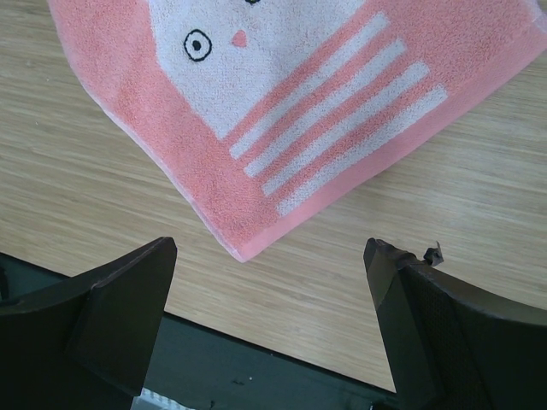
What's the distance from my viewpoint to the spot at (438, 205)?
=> 21.3 cm.
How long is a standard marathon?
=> about 42.2 kilometres
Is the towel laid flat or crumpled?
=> laid flat
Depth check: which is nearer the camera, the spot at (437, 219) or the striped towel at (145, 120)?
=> Should be the spot at (437, 219).
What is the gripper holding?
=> The gripper isn't holding anything.
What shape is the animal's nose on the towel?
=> roughly triangular
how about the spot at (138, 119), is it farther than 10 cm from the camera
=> Yep
